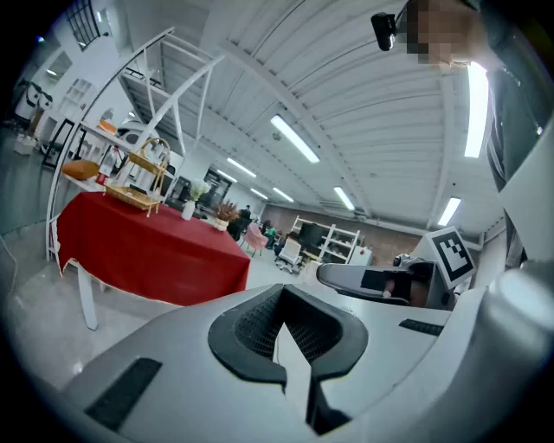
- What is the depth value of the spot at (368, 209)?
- 3.885 meters
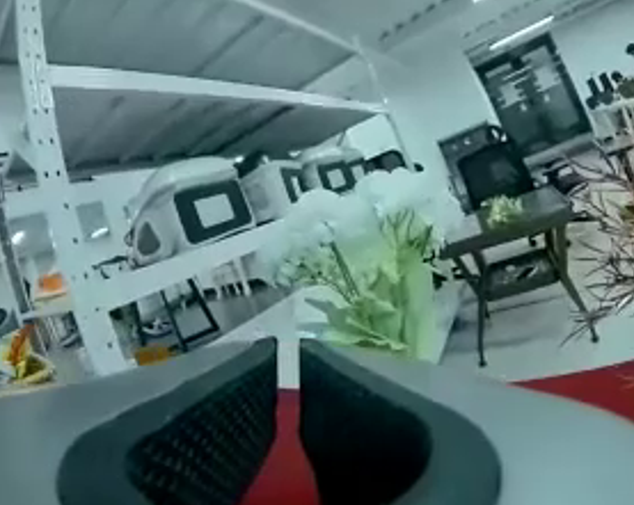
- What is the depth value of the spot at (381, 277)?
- 0.226 meters
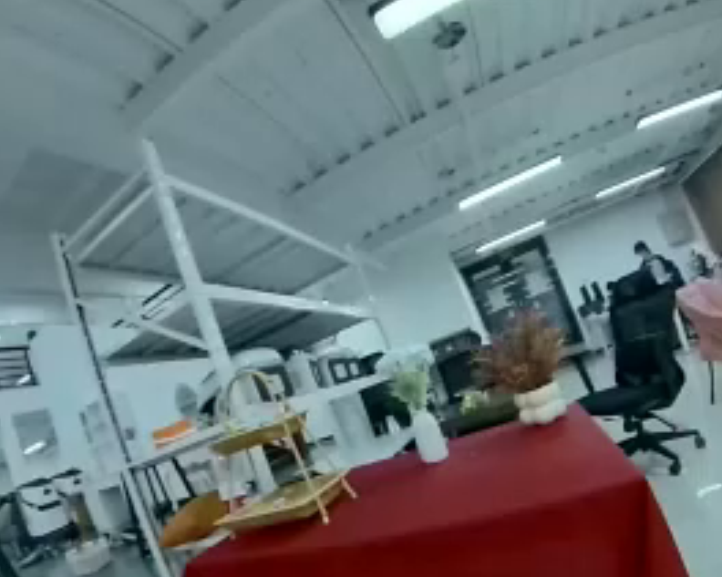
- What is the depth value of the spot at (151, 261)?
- 1.768 meters
